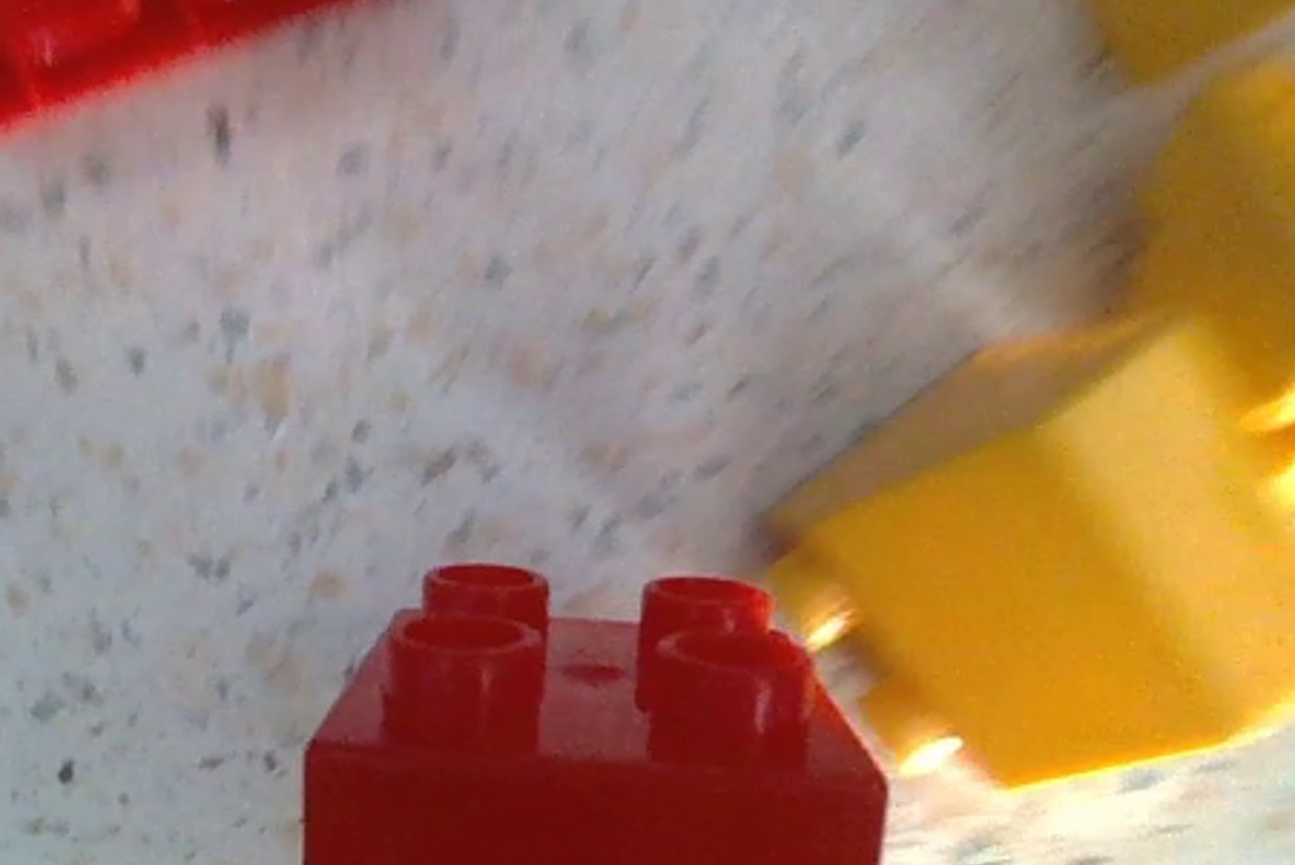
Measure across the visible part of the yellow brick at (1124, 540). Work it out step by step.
Actual span ≈ 3.5 cm
Edge pixels: (889, 678), (1258, 462)
Apparent span = sqrt((1258 - 889)^2 + (678 - 462)^2) = 428 px
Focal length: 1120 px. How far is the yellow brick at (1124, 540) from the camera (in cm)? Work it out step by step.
Depth = focal length * actual span / apparent span = 1120 * 3.5 / 428 = 9.2 cm
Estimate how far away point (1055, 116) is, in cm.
11.0
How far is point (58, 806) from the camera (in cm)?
11.3
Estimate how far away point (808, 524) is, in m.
0.101
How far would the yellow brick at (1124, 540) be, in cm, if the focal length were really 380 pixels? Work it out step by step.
Depth = focal length * actual span / apparent span = 380 * 3.5 / 428 = 3.1 cm
